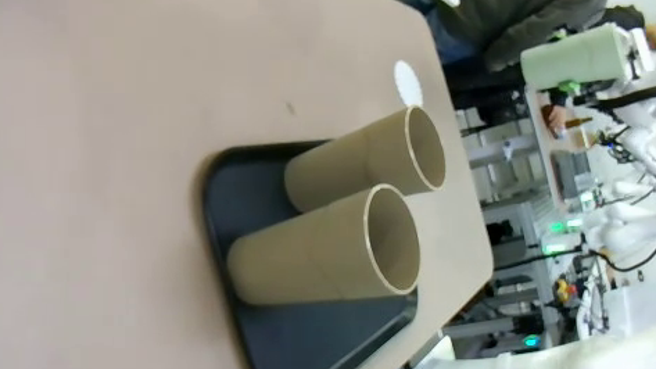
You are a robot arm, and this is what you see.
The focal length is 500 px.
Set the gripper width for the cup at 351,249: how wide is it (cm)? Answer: 6.7 cm.
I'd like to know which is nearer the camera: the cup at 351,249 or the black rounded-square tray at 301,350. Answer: The cup.
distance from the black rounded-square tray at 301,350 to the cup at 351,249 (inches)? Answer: 7.0 in.
